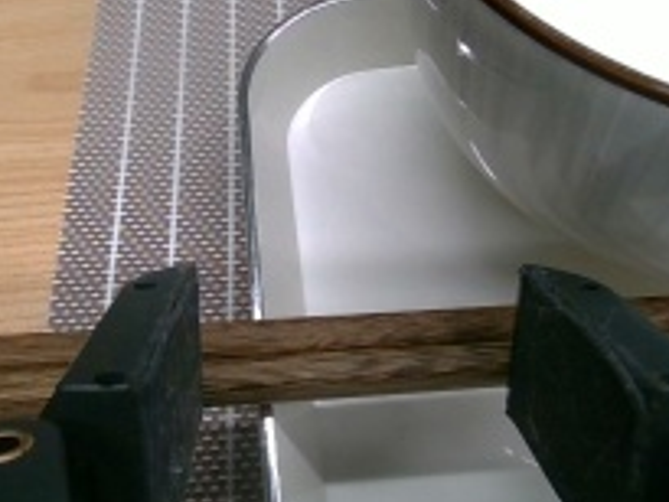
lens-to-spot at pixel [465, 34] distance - 9 centimetres
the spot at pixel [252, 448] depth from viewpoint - 13 centimetres
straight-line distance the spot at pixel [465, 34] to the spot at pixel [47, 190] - 11 centimetres
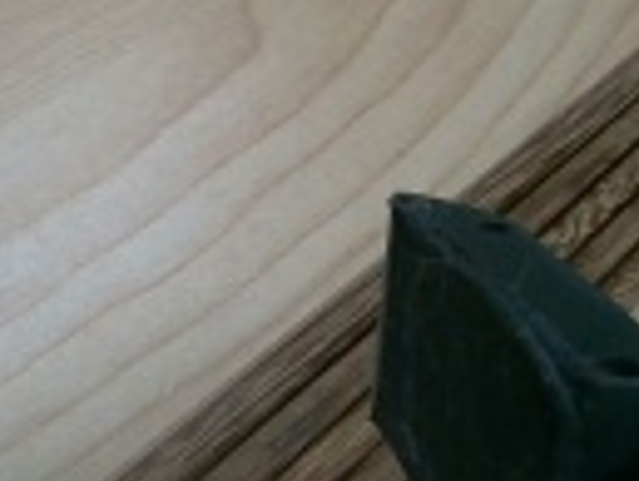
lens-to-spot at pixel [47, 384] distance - 16 centimetres
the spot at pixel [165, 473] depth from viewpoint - 15 centimetres
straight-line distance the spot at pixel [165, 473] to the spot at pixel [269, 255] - 5 centimetres
